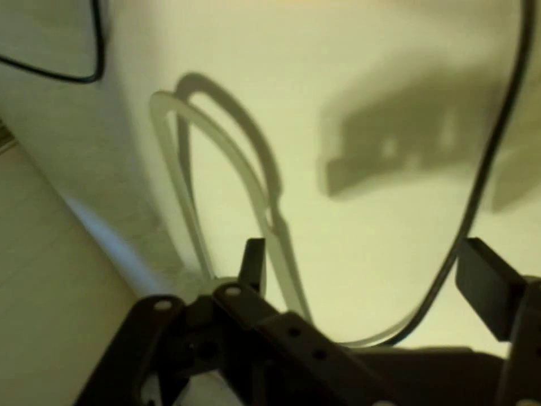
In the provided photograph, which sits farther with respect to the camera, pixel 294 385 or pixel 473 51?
pixel 473 51

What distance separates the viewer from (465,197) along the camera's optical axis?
18.8 centimetres

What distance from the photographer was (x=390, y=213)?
0.655 feet

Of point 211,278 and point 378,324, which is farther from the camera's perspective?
point 211,278

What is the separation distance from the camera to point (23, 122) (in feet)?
3.105

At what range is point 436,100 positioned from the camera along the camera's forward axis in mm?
173

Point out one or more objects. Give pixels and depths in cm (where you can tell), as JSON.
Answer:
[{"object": "pale grey hanger", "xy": [248, 174]}, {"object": "black cable", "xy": [479, 180]}, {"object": "plump white pillow", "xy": [376, 226], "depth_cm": 20.5}]

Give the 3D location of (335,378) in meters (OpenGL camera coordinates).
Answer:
(0.012, -0.033, -0.077)

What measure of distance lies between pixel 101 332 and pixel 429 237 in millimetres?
1584

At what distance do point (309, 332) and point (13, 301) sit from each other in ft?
4.745

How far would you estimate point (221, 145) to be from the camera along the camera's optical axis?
0.224m

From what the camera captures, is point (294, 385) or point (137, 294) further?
point (137, 294)

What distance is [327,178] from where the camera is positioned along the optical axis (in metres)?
0.203

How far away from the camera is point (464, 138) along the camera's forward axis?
178mm

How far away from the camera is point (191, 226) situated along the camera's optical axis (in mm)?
287

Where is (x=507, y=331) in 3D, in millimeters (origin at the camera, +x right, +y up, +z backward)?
(75, -41, -127)

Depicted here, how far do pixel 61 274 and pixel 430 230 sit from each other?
4.659ft

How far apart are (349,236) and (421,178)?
47 millimetres
